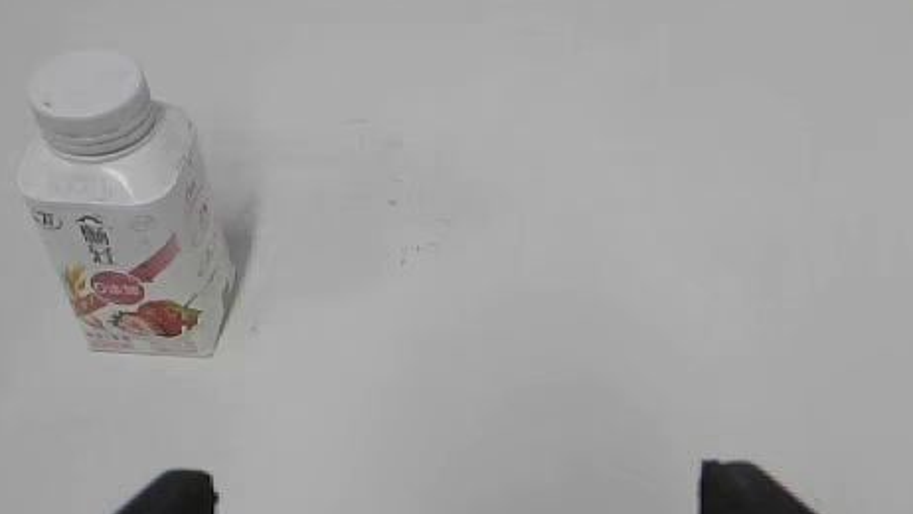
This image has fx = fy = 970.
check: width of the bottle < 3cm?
No.
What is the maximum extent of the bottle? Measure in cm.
12.6cm.
